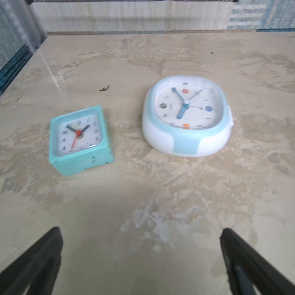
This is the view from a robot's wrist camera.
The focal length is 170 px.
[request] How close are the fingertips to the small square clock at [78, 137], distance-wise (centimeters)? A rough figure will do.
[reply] approx. 12 centimeters
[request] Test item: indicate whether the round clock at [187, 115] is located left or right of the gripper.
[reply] right
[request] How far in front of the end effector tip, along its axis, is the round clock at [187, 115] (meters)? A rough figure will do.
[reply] approx. 0.11 meters
